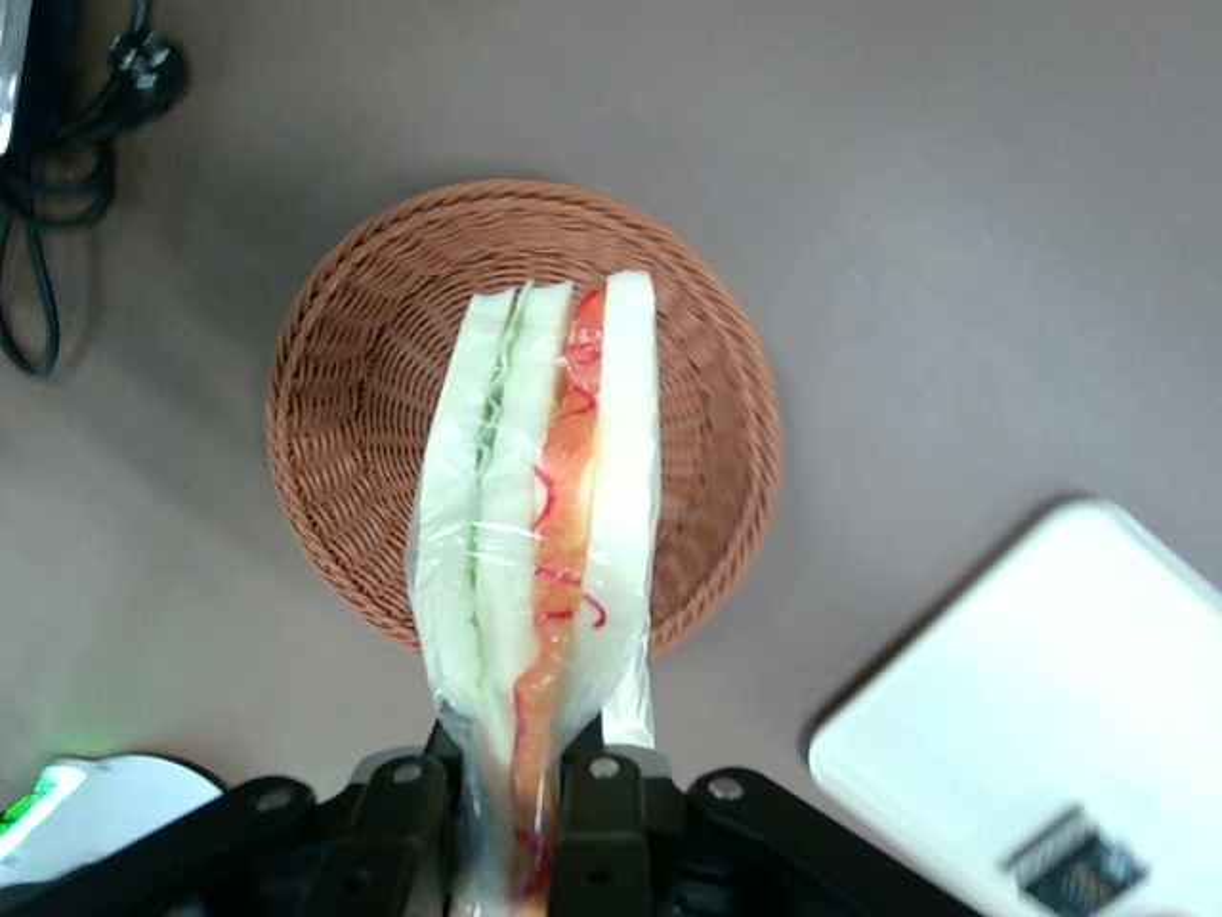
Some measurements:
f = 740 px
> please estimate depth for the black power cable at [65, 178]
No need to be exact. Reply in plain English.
Estimated at 0.44 metres.
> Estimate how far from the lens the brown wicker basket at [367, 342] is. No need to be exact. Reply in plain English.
The depth is 0.44 metres.
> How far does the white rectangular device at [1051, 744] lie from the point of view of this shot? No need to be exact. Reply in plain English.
Roughly 0.50 metres from the viewpoint.
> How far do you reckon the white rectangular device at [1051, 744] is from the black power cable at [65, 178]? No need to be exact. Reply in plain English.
Roughly 0.73 metres.
